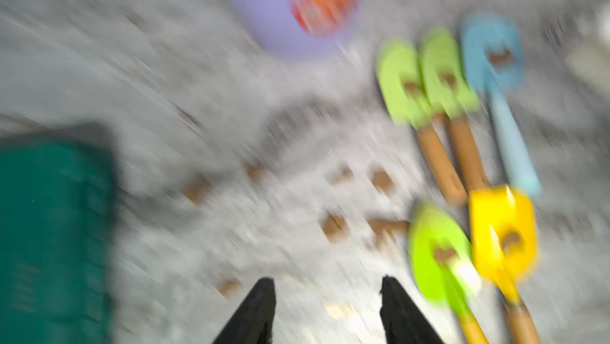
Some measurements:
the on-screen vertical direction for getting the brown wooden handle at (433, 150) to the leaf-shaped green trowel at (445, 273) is down
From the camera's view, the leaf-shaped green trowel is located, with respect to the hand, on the right.
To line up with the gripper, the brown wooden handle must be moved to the left in this image.
